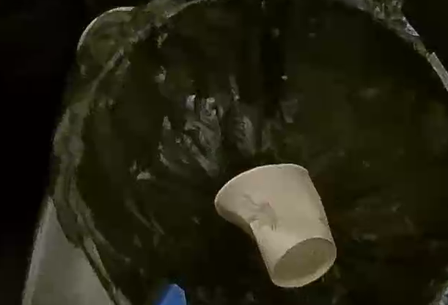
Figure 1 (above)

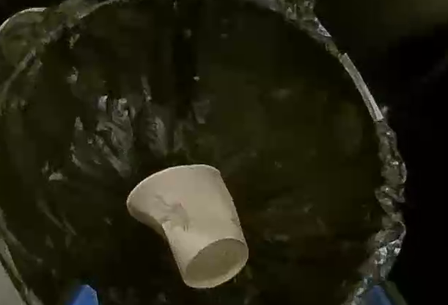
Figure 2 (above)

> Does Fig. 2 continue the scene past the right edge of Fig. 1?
yes
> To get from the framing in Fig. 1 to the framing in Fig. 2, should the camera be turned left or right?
right
